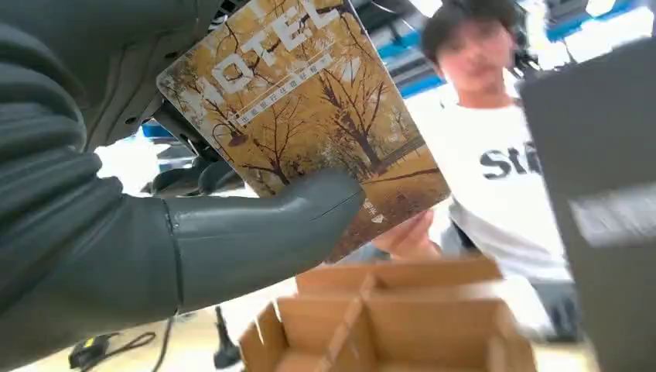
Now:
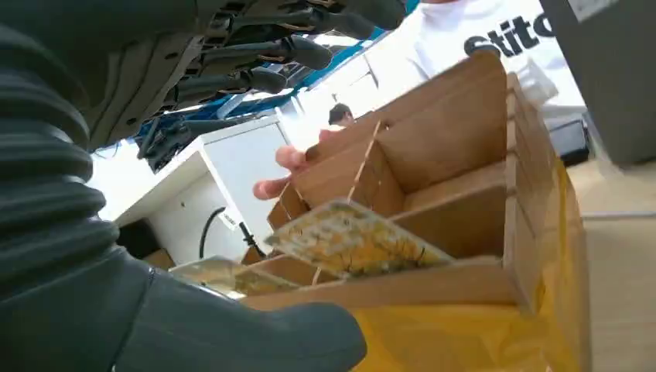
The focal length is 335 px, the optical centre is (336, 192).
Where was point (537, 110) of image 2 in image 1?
[527, 345]
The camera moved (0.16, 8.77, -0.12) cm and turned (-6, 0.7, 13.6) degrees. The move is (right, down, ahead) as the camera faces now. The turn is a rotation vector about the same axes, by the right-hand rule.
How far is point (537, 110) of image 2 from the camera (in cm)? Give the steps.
Match in image 1: (527, 345)
Lens distortion: small
Without the rotation = (527, 345) rotated by (6, -0.7, -13.6) degrees = (541, 258)
Parallax in y = 258 - 110 = 148 px
Pixels from centre = 258 - 192 = 66 px
Depth = (focal length · move down - pixels from centre · move ahead) / parallax = (335 · 8.77 - 66 · (-0.12)) / 148 = (2937.95 - (-7.92)) / 148 = 2945.87 / 148 = 19.9 cm
